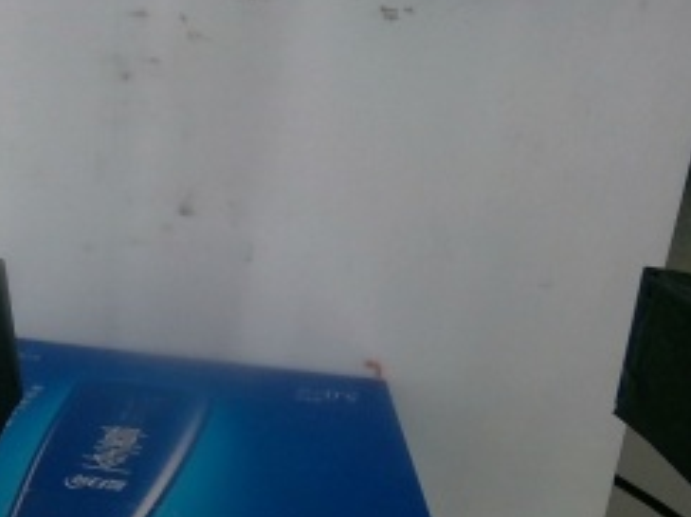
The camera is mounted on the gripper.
Q1. Point to any box.
A1. (217, 481)

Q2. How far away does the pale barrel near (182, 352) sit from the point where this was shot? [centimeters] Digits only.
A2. Pale barrel not visible

Q3. Tell me if the spot at (425, 436) is nearer to the camera than 50 centimeters. Write 1 for yes and 0 for no.
A3. 1

